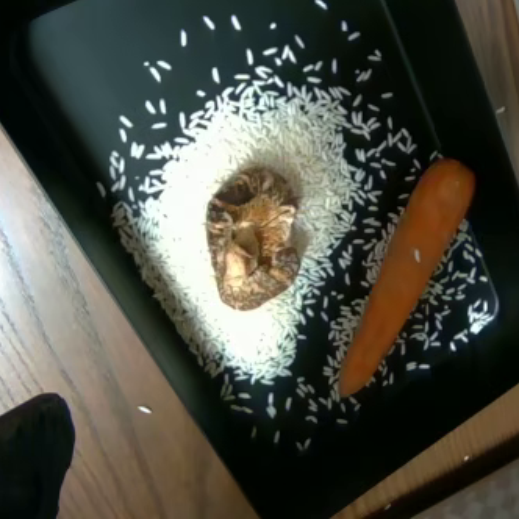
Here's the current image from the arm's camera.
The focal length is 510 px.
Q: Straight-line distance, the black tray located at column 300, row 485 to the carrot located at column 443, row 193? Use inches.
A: 6.8 in
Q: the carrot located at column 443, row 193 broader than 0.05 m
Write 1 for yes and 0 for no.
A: 0
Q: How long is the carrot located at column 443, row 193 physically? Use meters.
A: 0.134 m
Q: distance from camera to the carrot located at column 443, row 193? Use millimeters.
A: 251 mm
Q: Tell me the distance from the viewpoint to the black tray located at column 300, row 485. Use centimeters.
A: 27.3 cm
